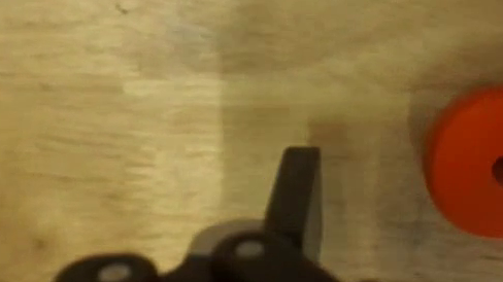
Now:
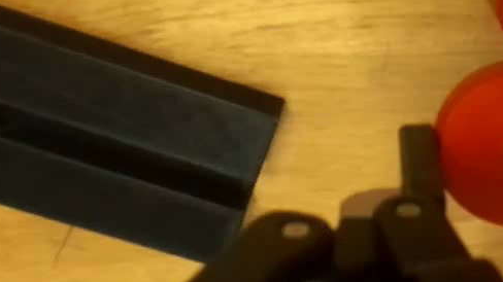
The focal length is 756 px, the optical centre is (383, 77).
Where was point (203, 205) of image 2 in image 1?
out of view
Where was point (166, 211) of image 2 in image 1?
out of view
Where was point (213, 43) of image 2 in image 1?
out of view
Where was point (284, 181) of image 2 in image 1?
out of view
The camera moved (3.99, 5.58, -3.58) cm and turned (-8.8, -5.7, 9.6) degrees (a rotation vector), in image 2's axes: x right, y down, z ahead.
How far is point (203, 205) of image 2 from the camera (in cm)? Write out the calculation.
Match in image 1: out of view, so can't triangulate
Depth: about 24.9 cm
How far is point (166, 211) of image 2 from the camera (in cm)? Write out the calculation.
Match in image 1: out of view, so can't triangulate
Depth: about 24.9 cm
